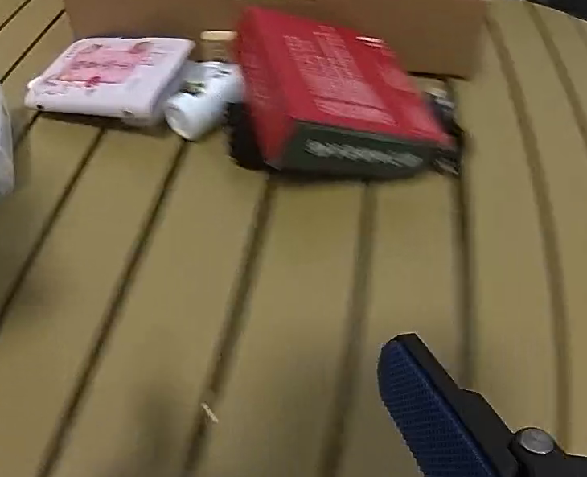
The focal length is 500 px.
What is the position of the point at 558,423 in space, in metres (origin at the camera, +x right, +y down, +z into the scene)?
(0.137, 0.092, 0.210)

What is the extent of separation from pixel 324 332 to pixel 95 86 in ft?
0.66

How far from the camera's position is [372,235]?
267 millimetres

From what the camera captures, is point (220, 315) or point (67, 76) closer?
point (220, 315)

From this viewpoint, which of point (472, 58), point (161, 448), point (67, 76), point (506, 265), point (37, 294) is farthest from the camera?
point (472, 58)

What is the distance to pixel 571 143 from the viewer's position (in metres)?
0.32

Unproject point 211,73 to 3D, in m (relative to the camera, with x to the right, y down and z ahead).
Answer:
(-0.049, -0.103, 0.294)

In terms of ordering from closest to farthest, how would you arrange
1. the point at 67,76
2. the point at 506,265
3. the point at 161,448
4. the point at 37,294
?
the point at 161,448
the point at 37,294
the point at 506,265
the point at 67,76

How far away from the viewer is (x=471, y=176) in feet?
0.97

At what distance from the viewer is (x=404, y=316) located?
240mm

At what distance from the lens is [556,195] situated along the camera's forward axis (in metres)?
0.29

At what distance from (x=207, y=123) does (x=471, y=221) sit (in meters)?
0.17

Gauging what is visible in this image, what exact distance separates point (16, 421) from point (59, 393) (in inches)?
1.01

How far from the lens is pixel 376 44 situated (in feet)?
1.01

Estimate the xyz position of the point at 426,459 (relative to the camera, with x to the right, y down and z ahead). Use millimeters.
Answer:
(30, 45, 93)

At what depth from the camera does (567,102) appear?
34.9cm

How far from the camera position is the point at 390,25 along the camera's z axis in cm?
31.1

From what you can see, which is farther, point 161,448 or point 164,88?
point 164,88

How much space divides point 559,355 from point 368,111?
0.542 ft

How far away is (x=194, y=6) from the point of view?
0.30m

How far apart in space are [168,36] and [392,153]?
0.18m

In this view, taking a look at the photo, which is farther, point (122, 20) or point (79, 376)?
point (122, 20)
